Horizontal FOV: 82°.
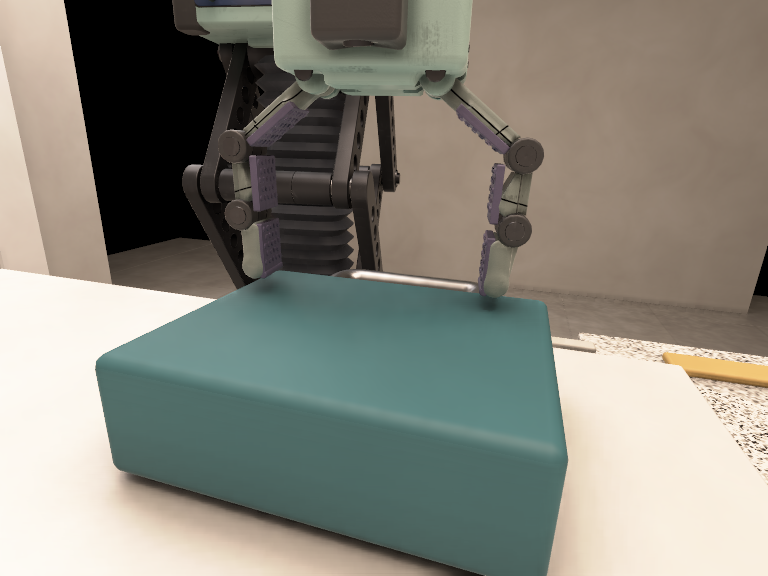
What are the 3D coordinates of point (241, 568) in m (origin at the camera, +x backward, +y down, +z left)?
(-0.136, 0.087, 0.044)

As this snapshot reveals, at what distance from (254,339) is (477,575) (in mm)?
111

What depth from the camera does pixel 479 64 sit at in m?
2.92

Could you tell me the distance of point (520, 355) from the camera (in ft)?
0.54

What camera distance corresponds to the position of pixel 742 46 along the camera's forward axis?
2.50 m

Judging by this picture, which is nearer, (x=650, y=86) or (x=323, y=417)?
(x=323, y=417)

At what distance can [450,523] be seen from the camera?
0.419 ft

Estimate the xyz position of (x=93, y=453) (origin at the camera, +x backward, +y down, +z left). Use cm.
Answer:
(-18.4, 7.0, 12.2)

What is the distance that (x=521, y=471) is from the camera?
116 mm

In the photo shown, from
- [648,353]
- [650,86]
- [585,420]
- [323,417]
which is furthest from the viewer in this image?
[650,86]

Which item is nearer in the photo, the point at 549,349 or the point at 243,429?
the point at 243,429

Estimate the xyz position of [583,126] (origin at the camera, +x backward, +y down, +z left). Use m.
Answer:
(-2.844, -1.049, -1.296)

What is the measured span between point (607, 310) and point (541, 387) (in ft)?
10.09

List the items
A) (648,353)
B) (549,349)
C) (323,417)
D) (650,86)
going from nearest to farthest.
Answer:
(323,417) → (549,349) → (648,353) → (650,86)

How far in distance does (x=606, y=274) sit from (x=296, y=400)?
130.95 inches

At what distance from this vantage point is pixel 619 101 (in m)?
2.75

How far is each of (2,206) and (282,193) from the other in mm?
1621

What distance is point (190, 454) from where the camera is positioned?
0.500 ft

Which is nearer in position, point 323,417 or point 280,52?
point 323,417

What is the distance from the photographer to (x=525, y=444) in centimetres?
11.6

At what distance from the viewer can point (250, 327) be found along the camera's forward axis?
18.3 centimetres

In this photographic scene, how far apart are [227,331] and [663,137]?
327.3cm

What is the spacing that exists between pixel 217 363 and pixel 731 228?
3471 mm
